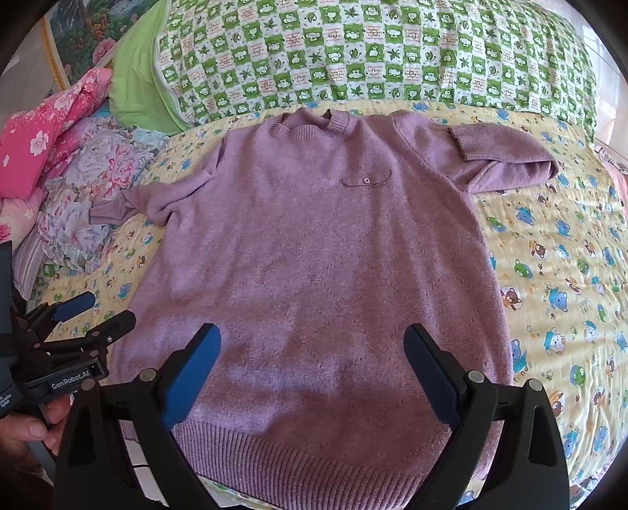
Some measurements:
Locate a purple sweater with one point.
314,251
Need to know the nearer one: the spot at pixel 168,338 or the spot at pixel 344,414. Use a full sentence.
Of the spot at pixel 168,338 and the spot at pixel 344,414, the shallower in depth is the spot at pixel 344,414.
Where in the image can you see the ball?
I don't see the ball anywhere in the frame.
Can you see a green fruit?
no
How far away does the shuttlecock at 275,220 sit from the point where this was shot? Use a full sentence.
I can't answer that: there isn't a shuttlecock in the photo.
